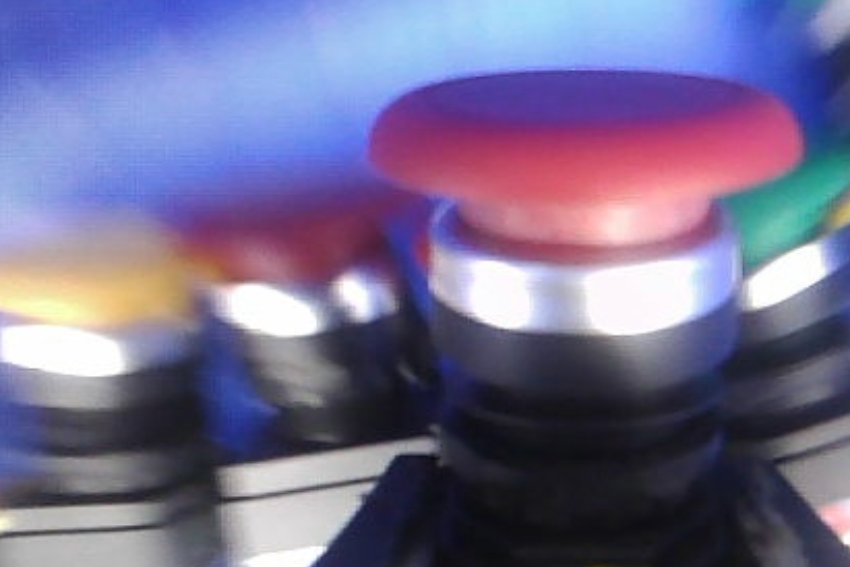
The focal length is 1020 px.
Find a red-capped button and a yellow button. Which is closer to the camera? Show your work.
Red-capped button: pixel (590, 158), depth ≈ 8.9 cm
Yellow button: pixel (112, 272), depth ≈ 15.9 cm
Comparison: 8.9 < 15.9
Closer: red-capped button
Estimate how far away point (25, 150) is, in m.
0.172
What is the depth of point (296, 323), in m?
0.158
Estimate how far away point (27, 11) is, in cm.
17.0
